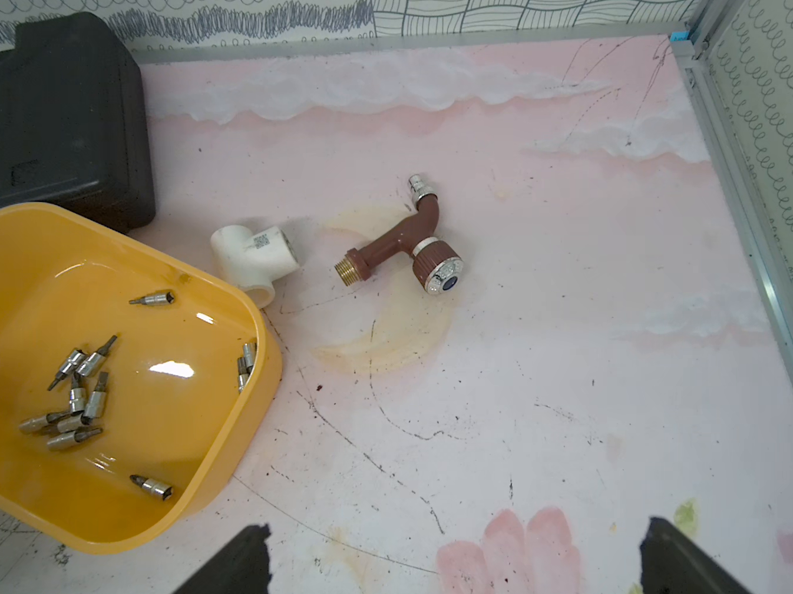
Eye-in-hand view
1. Fingertips to the black case at [22, 125], what's the distance?
About 17.6 inches.
2. Fingertips to the white pipe fitting at [254, 257], what's the distance?
About 11.2 inches.
3. Fingertips to the brown tap at [439, 267], what's the distance?
About 9.3 inches.
